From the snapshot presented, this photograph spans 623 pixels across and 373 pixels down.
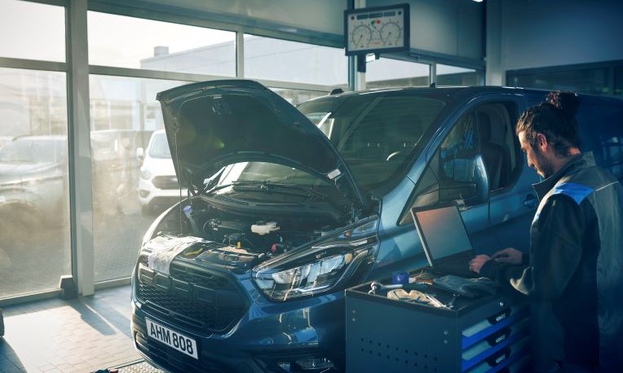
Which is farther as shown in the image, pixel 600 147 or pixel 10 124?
pixel 10 124

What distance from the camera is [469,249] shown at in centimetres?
329

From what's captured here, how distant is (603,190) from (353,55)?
6367 millimetres

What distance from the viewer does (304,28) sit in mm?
8430

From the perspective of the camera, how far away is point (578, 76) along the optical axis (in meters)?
11.0

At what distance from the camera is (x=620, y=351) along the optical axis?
8.79ft

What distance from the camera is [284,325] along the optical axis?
9.55 ft

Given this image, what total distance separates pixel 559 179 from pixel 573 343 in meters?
0.70

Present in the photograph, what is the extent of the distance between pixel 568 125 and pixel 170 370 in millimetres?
2309

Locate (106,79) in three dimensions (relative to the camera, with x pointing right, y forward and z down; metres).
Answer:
(-2.15, 6.55, -1.13)

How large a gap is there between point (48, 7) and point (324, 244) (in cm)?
450

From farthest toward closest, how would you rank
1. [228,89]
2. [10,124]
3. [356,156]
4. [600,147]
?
[10,124]
[600,147]
[356,156]
[228,89]

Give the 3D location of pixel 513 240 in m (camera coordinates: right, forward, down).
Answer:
(1.29, 3.99, 0.35)

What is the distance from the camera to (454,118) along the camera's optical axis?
382 cm

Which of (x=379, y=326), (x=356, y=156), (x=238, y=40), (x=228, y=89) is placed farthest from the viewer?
(x=238, y=40)

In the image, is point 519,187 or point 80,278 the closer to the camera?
point 519,187

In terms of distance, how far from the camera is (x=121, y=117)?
267 inches

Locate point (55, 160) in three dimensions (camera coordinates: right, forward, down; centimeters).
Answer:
(-260, 633, -26)

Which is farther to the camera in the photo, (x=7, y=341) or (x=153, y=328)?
(x=7, y=341)

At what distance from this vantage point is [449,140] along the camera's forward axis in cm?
381

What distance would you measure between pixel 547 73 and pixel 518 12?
52.2 inches

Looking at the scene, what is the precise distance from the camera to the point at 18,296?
6152mm

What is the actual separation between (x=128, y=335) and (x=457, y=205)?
320 centimetres
